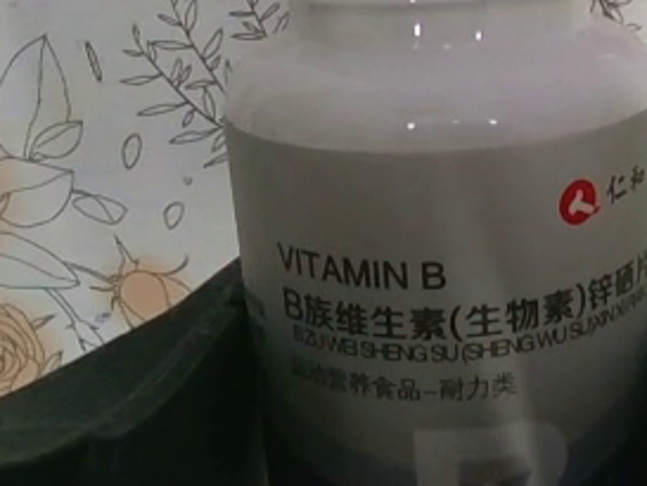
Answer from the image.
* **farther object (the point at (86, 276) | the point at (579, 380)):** The point at (86, 276)
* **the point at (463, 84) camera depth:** 3 in
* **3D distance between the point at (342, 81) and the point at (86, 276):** 5 in
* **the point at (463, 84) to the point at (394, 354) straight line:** 1 in
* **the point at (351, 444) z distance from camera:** 4 in
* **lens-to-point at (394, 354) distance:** 4 in
